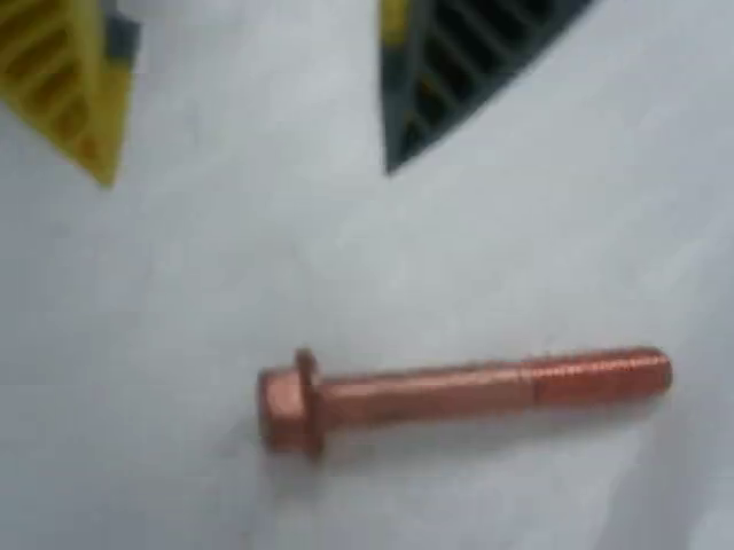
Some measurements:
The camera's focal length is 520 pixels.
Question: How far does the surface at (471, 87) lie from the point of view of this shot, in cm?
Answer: 7.9 cm

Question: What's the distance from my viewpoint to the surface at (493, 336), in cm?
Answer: 20.7 cm

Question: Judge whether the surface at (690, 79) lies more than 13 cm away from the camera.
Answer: yes

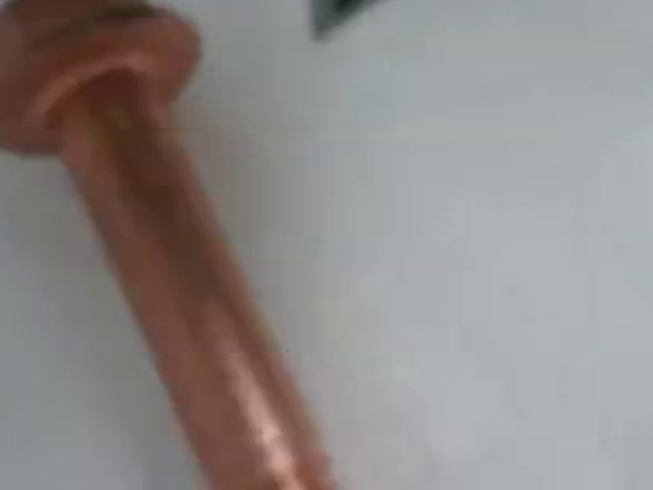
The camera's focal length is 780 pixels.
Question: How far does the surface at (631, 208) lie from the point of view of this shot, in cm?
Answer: 17.9 cm

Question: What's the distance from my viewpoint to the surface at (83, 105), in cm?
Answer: 11.5 cm

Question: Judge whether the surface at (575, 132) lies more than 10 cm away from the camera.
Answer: yes

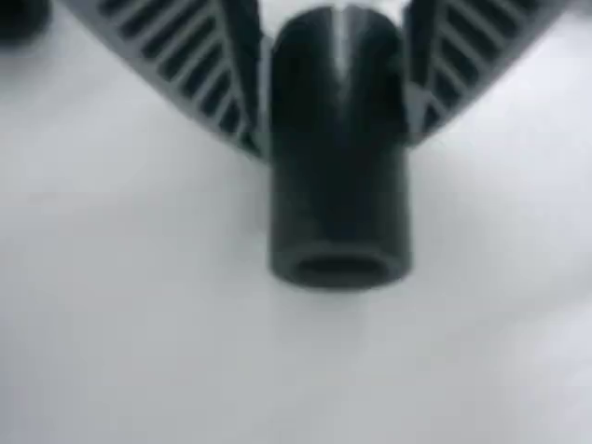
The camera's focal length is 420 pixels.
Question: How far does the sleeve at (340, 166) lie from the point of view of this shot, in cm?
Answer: 8.3 cm

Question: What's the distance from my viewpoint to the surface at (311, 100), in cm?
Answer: 8.7 cm

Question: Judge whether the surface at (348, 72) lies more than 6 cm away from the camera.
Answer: yes

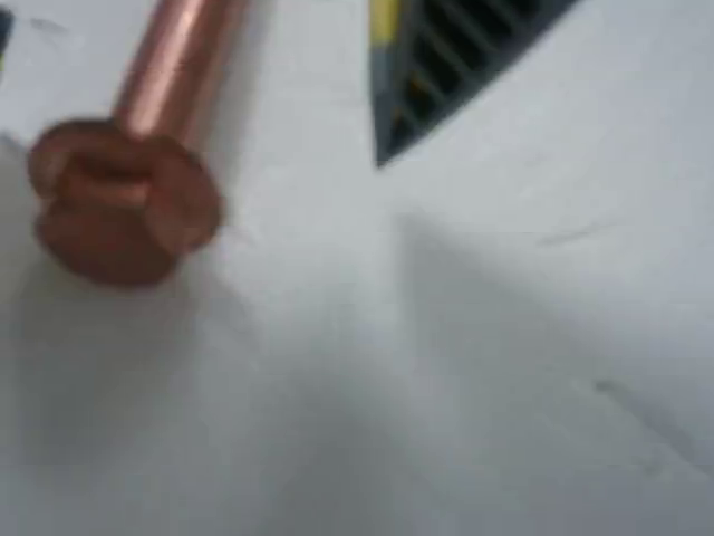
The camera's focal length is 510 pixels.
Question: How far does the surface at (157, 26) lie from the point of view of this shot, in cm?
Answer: 9.7 cm

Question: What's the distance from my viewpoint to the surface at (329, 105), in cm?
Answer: 11.5 cm

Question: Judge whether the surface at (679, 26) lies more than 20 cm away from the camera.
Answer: no

